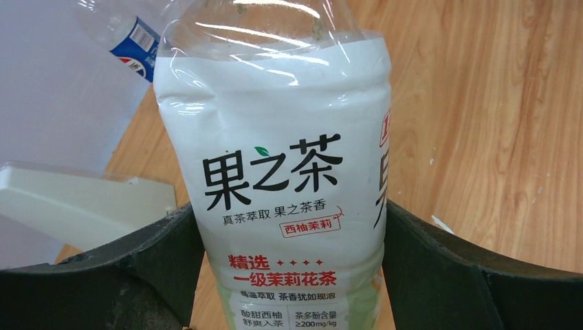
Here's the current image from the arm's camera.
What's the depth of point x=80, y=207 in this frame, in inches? Approximately 12.8 inches.
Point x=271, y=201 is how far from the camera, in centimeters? Approximately 10.3 centimeters.
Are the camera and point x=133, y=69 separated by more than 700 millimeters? No.
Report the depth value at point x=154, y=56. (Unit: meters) Approximately 0.470 meters.
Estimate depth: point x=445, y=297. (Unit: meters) Approximately 0.081 meters.
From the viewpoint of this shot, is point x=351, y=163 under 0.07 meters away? No.
